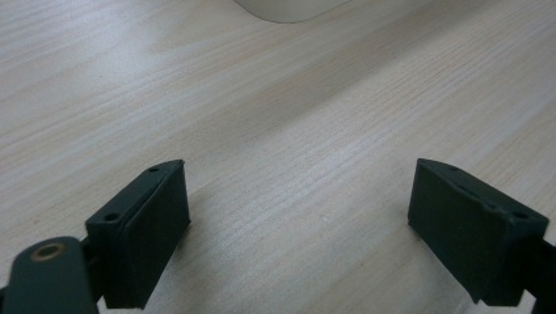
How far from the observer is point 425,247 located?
0.10 meters

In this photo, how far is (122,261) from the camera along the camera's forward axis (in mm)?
58

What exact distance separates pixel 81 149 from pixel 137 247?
78mm

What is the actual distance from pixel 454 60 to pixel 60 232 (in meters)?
0.19

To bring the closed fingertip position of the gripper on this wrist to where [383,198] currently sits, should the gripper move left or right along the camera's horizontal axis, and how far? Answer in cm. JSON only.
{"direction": "right", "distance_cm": 3.1}

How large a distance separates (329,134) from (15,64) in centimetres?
15.6

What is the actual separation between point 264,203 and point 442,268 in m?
0.07

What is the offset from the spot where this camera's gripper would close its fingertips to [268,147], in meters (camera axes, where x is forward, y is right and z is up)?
(0.005, -0.014, 0.012)

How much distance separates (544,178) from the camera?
113 mm

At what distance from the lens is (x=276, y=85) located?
13.4 centimetres

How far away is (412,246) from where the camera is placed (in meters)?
0.10

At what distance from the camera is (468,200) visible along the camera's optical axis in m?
0.07

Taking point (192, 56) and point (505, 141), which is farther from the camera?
point (192, 56)

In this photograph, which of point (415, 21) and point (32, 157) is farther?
point (415, 21)

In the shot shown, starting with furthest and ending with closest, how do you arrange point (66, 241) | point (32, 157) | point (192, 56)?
point (192, 56)
point (32, 157)
point (66, 241)

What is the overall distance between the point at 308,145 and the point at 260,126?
23mm

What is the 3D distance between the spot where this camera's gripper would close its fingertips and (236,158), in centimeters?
2.7

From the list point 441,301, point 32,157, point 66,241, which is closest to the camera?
point 66,241

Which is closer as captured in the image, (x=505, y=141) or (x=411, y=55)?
(x=505, y=141)

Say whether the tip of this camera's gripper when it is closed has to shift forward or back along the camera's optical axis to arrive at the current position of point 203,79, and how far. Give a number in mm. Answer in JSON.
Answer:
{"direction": "forward", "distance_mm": 22}

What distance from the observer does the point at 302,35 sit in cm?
15.2

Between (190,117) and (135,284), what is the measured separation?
0.259 ft

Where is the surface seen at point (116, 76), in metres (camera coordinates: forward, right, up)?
(0.136, -0.078, 0.039)

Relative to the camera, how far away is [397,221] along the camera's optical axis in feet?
0.34

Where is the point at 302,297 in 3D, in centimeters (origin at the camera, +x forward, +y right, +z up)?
(9.2, 0.8, -4.5)

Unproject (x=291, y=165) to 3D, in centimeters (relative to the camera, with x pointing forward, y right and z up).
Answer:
(11.4, 0.5, -0.3)

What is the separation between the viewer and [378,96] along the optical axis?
13.2cm
